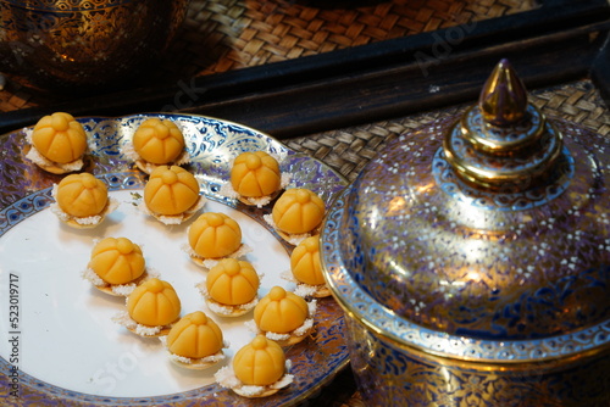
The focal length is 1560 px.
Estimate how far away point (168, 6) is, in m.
0.88
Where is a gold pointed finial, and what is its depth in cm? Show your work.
Position in the image: (503, 96)
Endpoints: (503, 126), (504, 60)
Span in pixels = √((504 − 503)² + (126 − 60)²) = 66 px
Real span ≈ 2.6 cm
Depth = focal length × real span / span in pixels = 1560 × 2.6 / 66 = 61.5 cm
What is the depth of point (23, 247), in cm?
80.4
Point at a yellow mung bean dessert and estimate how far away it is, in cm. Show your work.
Position in the image: (256, 369)
Endpoints: (218, 383), (286, 358)
Span in pixels = √((286 − 218)² + (383 − 358)²) = 72 px
Real span ≈ 3.3 cm
Depth = focal length × real span / span in pixels = 1560 × 3.3 / 72 = 71.5 cm
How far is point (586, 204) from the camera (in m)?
0.63
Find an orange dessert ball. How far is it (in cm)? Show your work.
Position in the image: (195, 336)
Endpoints: (167, 339), (221, 334)
Span in pixels = √((221 − 167)² + (339 − 334)²) = 54 px
Real span ≈ 2.5 cm
Depth = focal length × real span / span in pixels = 1560 × 2.5 / 54 = 72.2 cm
